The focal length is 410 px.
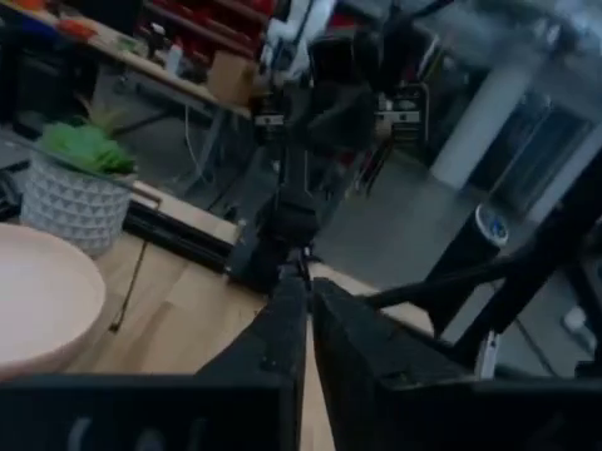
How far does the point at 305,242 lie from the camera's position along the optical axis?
0.652 m

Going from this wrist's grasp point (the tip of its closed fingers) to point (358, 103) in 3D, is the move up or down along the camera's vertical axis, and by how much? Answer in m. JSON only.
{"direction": "up", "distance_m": 0.135}

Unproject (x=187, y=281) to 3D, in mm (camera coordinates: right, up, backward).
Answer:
(-171, -84, -601)

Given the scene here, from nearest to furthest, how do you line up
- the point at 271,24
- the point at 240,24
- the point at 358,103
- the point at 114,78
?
the point at 358,103
the point at 271,24
the point at 240,24
the point at 114,78

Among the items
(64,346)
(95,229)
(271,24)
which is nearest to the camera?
(64,346)

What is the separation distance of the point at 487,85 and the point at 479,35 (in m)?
0.534

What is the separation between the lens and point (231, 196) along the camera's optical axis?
2.956 metres

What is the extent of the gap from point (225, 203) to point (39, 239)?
2.460 m

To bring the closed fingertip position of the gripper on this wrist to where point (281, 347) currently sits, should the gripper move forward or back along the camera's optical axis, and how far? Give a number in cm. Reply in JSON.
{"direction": "back", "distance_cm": 4.2}

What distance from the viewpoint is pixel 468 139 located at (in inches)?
190.71

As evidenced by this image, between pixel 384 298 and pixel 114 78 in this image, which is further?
pixel 114 78

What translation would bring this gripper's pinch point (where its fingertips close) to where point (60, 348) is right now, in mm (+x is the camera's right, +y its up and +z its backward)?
(-198, -80, -205)

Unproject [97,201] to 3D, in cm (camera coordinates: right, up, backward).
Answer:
(-26.0, 3.1, -50.2)

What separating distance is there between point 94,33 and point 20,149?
0.922m

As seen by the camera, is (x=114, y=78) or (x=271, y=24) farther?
(x=114, y=78)

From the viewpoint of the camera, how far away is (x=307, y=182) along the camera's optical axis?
0.663m

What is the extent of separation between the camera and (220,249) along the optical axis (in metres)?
0.693

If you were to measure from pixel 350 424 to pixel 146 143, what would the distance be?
341.1 centimetres

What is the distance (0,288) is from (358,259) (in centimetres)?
278.1

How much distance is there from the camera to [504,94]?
4.624 meters

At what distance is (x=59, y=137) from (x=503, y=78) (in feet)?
16.503

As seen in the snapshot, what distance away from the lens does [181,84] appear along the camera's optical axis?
2.519 meters

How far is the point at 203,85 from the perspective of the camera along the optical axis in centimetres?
265.6

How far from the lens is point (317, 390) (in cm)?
53.1

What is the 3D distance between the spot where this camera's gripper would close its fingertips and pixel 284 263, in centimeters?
55.4

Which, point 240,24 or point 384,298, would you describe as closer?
point 384,298

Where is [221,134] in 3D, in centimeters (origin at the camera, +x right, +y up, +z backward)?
(-61.9, 70.2, -311.4)
